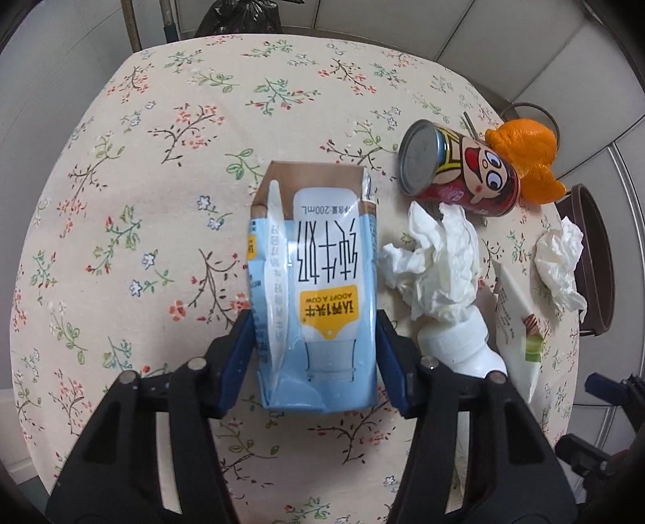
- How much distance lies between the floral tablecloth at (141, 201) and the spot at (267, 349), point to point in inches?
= 4.5
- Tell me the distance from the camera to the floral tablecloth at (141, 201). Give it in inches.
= 4.8
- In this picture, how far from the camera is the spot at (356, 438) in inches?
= 4.5
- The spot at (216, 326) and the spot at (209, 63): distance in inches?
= 8.3
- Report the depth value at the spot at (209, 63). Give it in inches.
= 6.1
